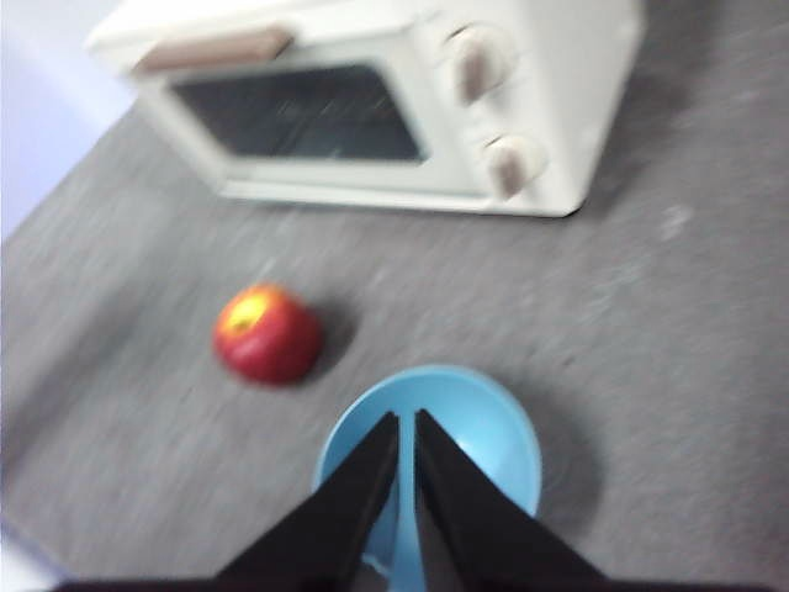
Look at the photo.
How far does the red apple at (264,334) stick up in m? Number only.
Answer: 0.063
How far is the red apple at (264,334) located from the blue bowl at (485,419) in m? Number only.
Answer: 0.160
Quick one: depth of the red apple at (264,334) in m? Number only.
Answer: 0.375
